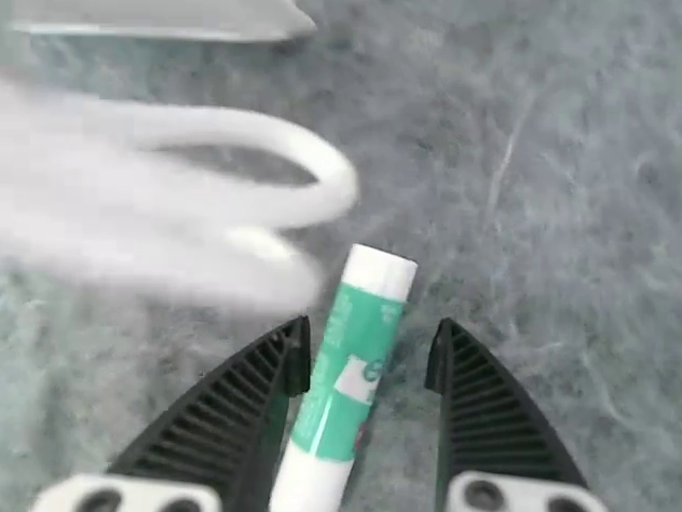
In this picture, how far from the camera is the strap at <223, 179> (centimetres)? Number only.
16.2
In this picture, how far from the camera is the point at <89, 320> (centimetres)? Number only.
16.7
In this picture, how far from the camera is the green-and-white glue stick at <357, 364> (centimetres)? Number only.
13.3
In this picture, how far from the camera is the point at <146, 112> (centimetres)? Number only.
17.0
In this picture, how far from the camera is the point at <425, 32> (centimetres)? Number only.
15.4
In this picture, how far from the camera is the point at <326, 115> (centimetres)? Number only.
15.8
